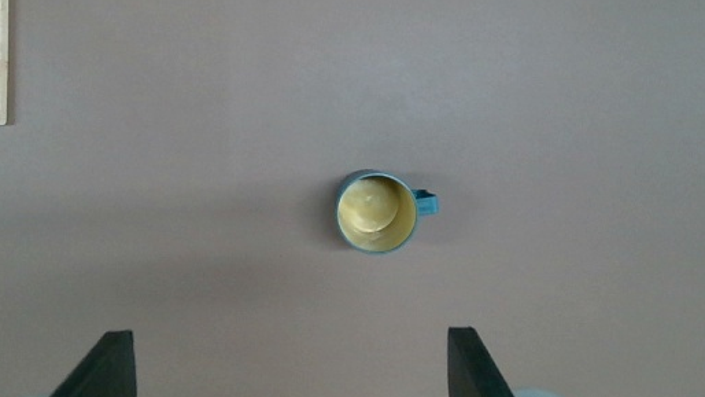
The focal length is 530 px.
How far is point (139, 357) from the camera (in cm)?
62.6
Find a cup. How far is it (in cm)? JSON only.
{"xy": [380, 209], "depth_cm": 62.1}
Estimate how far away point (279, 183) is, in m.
0.62
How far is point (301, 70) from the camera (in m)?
0.62
